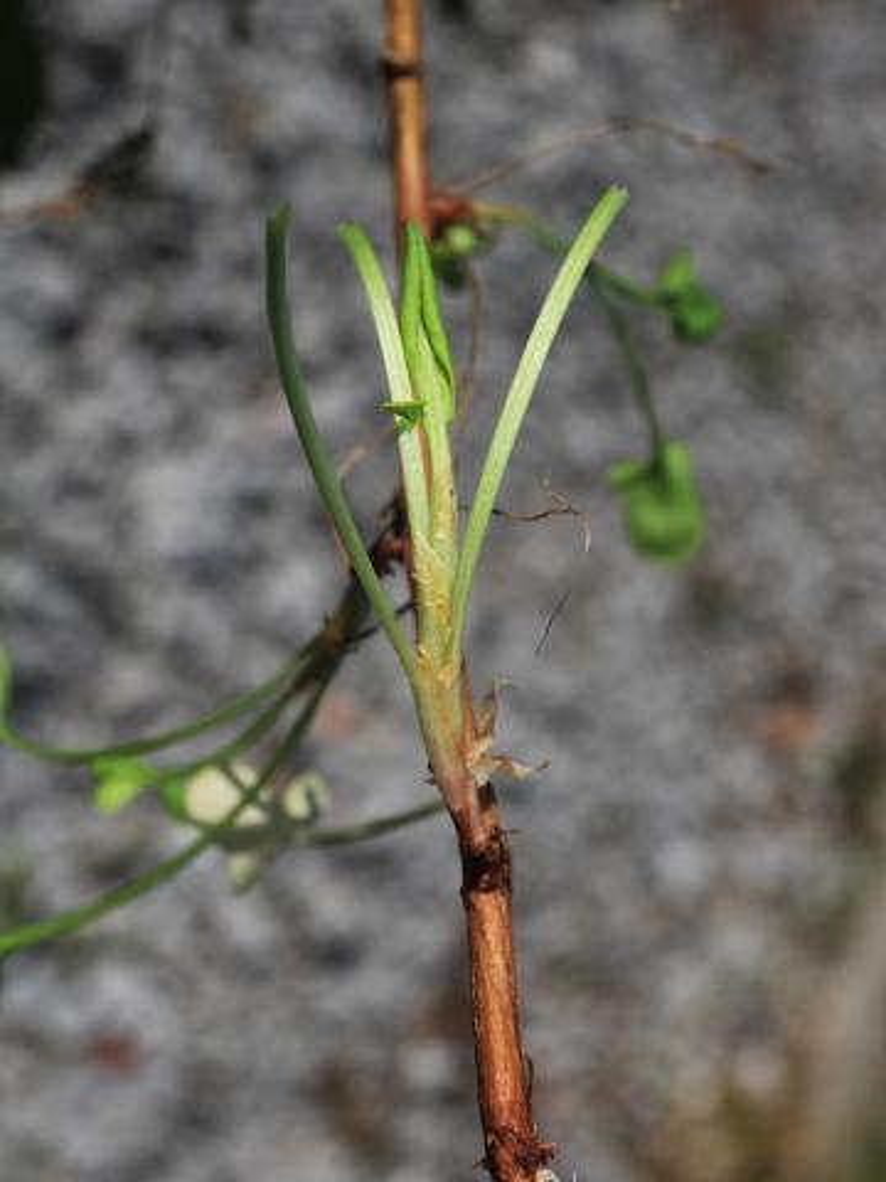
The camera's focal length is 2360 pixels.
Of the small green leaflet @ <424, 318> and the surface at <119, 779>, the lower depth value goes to the small green leaflet @ <424, 318>.
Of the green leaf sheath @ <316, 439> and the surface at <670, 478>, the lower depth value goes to the green leaf sheath @ <316, 439>.
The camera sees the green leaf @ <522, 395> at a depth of 14.1 cm.
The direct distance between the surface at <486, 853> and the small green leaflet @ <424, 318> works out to 3.3 cm.
